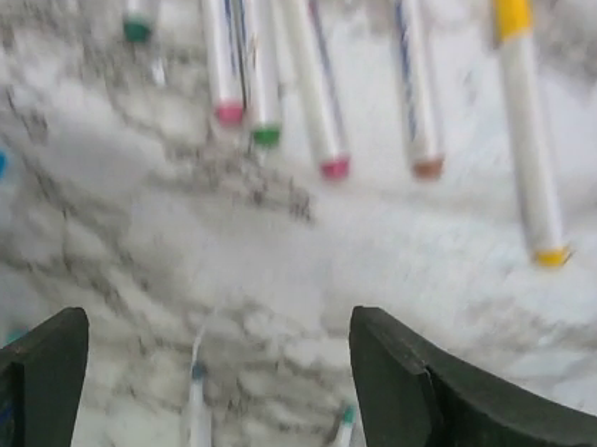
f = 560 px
depth reading for the surface at (x=443, y=190) ... 24 centimetres.
depth reading for the surface at (x=382, y=13) ... 24 centimetres.
depth reading for the surface at (x=520, y=77) ... 24 centimetres.
depth reading for the surface at (x=574, y=234) ... 24 centimetres.
depth reading for the surface at (x=46, y=178) ... 24 centimetres.
depth reading for the surface at (x=150, y=251) ... 24 centimetres.
